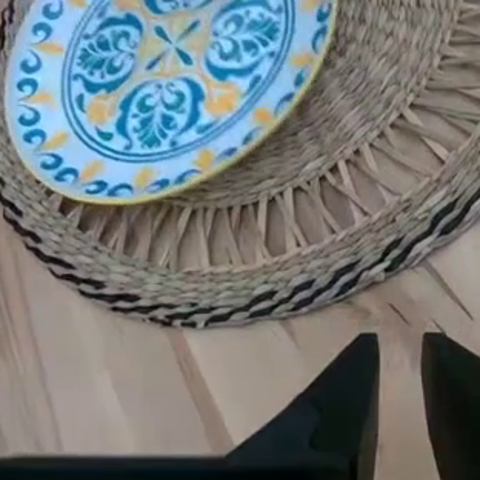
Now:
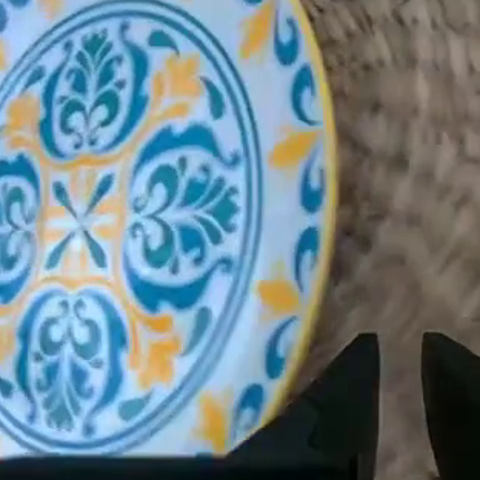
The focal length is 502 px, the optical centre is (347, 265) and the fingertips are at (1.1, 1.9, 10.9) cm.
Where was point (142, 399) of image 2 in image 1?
[209, 118]
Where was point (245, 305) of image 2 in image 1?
[279, 69]
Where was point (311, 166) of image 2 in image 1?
[322, 8]
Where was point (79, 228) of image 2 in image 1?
[172, 47]
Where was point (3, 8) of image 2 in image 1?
out of view
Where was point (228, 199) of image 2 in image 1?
[273, 26]
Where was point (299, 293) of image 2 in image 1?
[311, 63]
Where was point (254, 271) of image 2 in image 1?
[286, 58]
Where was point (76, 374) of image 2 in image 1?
[164, 119]
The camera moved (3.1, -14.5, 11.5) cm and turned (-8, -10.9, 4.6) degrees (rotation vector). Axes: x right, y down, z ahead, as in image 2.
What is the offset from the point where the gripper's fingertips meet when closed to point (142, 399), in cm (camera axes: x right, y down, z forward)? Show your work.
Match in image 1: (209, 118)
Lens distortion: small
Corrected for the turn = (209, 118) rotated by (8, 10.9, -4.6) degrees = (289, 53)
Parallax in y = 53 − 399 = -346 px
Pixels from centre = 53 − 265 = -212 px
Depth = (focal length × move down − pixels from centre × move ahead) ÷ parallax = (502 × (-14.5) − (-212) × 11.5) ÷ (-346) = (-7279 − (-2438)) ÷ (-346) = -4841 ÷ (-346) = 14.0 cm
Right of the camera = (x − centre x) × depth ÷ focal length = (142 − 347) × 14.0 ÷ 502 = -5.7 cm
Down from the camera = (y − centre y) × depth ÷ focal length = (399 − 265) × 14.0 ÷ 502 = 3.7 cm
Offset = (right, down, depth) − fingertips = (-5.7, 3.7, 14.0) − (1.1, 1.9, 10.9) = (-6.8, 1.8, 3.1) cm
Is that point where the fingertips would close? no
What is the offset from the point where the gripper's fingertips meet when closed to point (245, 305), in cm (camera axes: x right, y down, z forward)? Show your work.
Match in image 1: (279, 69)
Lens distortion: small
Corrected for the turn = (279, 69) rotated by (8, 10.9, -4.6) degrees = (354, -12)
Parallax in y = -12 − 305 = -317 px
Pixels from centre = -12 − 265 = -277 px
Depth = (focal length × move down − pixels from centre × move ahead) ÷ parallax = (502 × (-14.5) − (-277) × 11.5) ÷ (-317) = (-7279 − (-3185.5)) ÷ (-317) = -4093.5 ÷ (-317) = 12.9 cm
Right of the camera = (x − centre x) × depth ÷ focal length = (245 − 347) × 12.9 ÷ 502 = -2.6 cm
Down from the camera = (y − centre y) × depth ÷ focal length = (305 − 265) × 12.9 ÷ 502 = 1.0 cm
Offset = (right, down, depth) − fingertips = (-2.6, 1.0, 12.9) − (1.1, 1.9, 10.9) = (-3.7, -0.9, 2.0) cm
Is that point where the fingertips would close? no
